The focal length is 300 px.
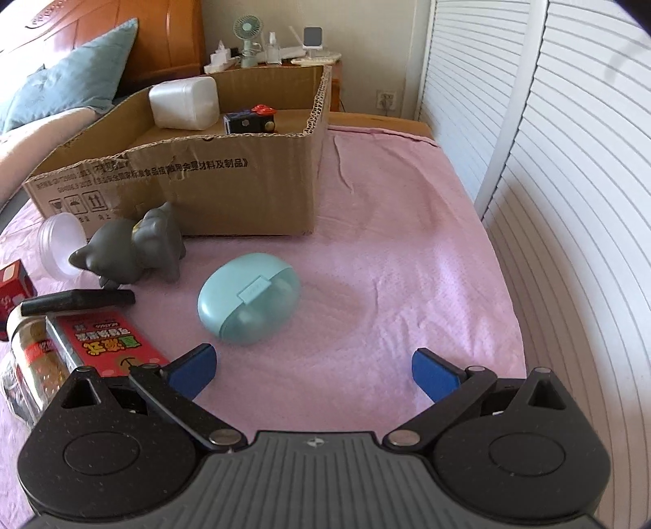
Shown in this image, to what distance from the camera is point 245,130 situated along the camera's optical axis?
250mm

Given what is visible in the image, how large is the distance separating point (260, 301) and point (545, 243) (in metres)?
0.403

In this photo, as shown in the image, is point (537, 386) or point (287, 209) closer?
point (537, 386)

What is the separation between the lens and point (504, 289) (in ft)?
0.588

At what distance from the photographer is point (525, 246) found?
0.390m

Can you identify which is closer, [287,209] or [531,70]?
[287,209]

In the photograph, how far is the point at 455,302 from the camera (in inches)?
6.67

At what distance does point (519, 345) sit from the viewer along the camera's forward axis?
0.487ft

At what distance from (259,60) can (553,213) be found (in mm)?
1030

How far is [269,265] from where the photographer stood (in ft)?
0.545

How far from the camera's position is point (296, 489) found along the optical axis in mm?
41

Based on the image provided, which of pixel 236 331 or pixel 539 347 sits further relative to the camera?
pixel 539 347

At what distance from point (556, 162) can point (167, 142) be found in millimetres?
448

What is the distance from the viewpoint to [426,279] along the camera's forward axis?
7.25 inches

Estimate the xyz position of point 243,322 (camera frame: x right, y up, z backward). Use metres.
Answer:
(-0.037, -0.021, -0.147)

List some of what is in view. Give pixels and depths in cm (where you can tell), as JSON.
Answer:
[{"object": "red packet", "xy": [110, 340], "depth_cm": 13.2}, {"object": "mint case", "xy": [249, 297], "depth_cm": 15.2}, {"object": "cardboard box", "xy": [228, 187], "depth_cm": 17.0}, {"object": "pink-covered bed", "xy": [407, 244], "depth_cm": 20.4}, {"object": "jar", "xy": [29, 350]}]

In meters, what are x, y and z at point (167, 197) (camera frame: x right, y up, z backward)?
(-0.097, 0.053, -0.176)

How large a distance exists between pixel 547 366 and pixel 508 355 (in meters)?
0.278
